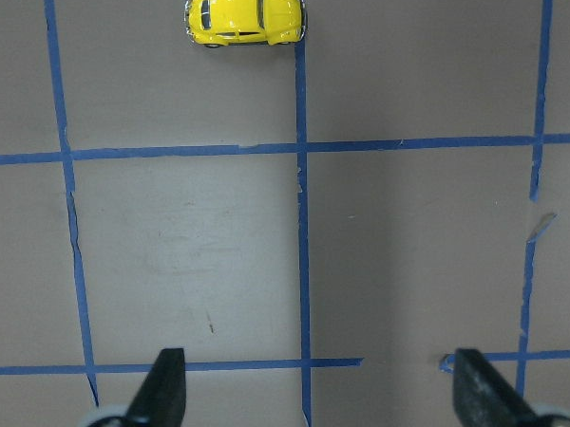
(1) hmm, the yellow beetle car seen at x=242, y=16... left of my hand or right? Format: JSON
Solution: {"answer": "left"}
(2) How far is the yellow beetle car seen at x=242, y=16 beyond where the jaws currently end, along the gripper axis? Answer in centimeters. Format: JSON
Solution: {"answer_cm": 26.0}
